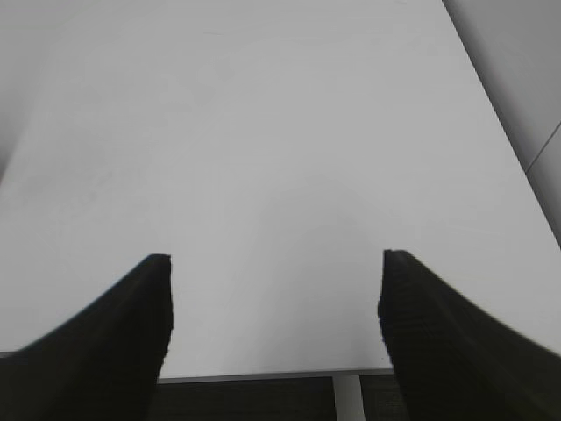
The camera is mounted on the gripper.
Operator: Would you say the surface at <487, 24> is behind the surface at <333, 124>, depth-wise, from the camera's view? True or false?
Robot: True
Operator: I'm wondering how far the surface at <46, 74> is from the surface at <173, 25>. Measure in m. Leave out the unit.
Robot: 0.168
Operator: What's the as-the-crow-flies distance from the surface at <487, 24> to the surface at <349, 24> (m)? Leave out the unit.
Robot: 0.175
